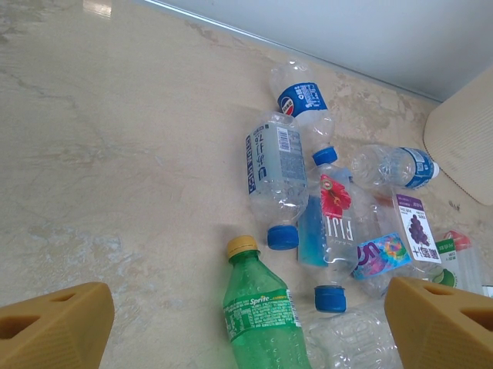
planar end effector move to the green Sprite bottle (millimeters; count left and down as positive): -17, +132
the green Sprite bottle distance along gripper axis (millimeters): 98
